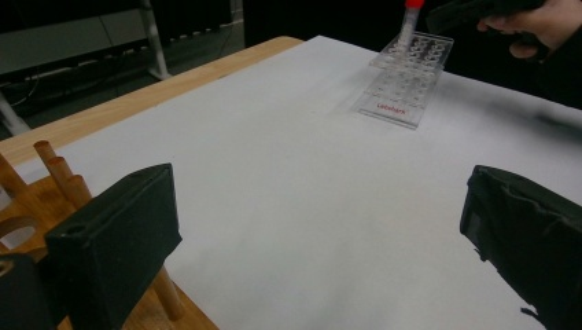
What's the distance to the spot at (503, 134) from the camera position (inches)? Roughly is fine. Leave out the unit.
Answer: 15
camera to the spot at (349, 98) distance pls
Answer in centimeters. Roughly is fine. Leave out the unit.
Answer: 44
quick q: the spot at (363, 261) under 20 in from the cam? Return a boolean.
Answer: true
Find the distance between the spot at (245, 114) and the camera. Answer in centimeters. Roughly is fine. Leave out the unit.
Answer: 40
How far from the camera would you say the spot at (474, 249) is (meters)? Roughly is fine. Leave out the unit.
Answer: 0.25
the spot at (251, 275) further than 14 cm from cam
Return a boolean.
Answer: true
